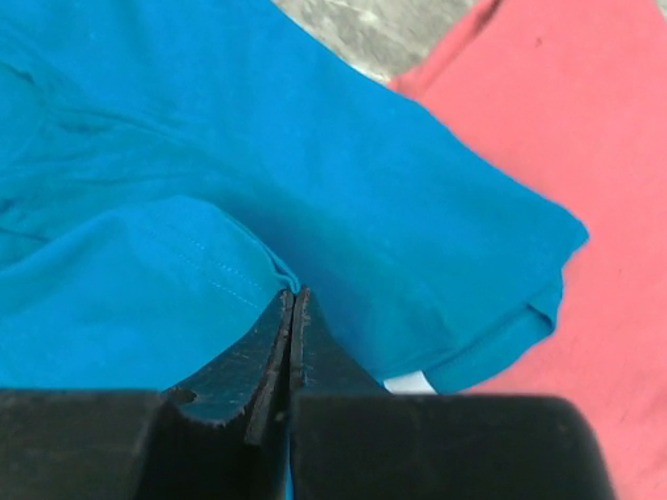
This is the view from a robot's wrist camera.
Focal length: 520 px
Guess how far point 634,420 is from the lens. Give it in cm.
approx. 29.0 centimetres
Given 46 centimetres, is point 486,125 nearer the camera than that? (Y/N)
Y
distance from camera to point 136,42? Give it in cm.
approx. 22.3 centimetres
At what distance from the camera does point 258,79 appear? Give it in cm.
approx. 23.5 centimetres
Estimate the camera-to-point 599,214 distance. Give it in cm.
approx. 26.9 centimetres
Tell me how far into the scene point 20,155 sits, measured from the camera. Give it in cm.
approx. 22.7 centimetres
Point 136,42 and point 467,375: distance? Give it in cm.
approx. 21.8 centimetres
